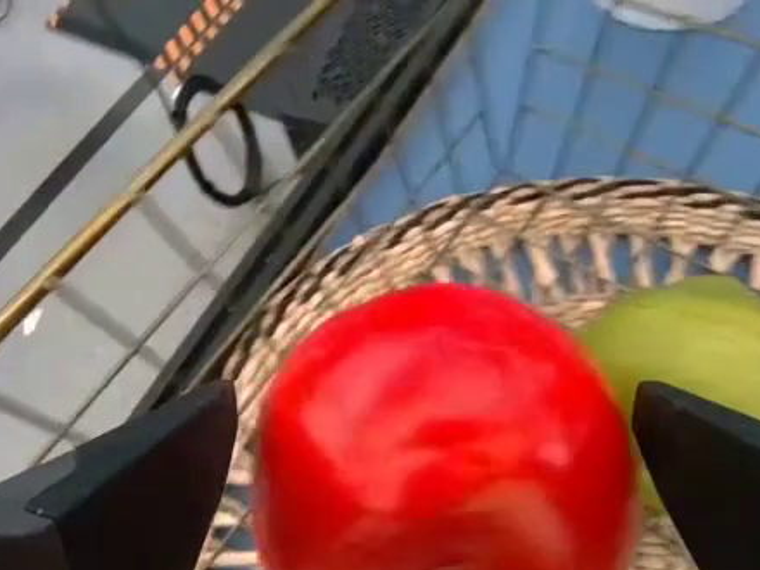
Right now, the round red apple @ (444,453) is 2 cm from the gripper tips.
